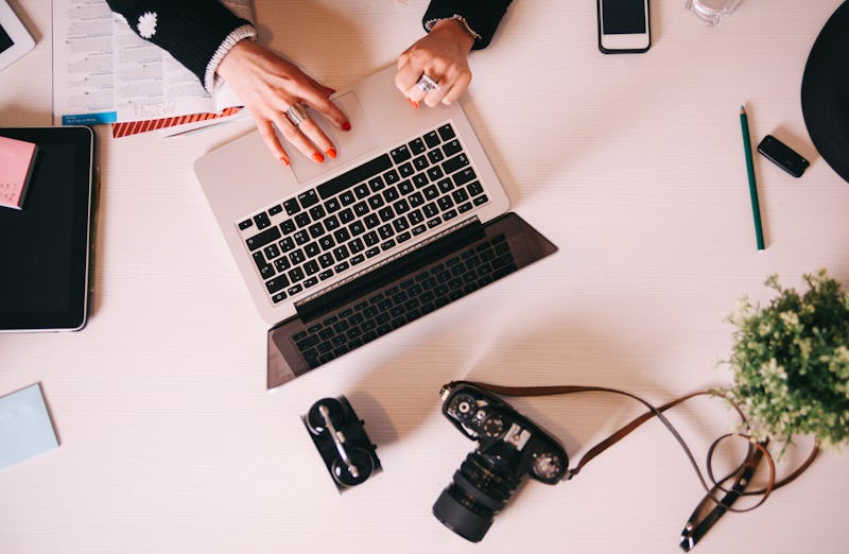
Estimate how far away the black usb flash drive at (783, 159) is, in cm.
75.6
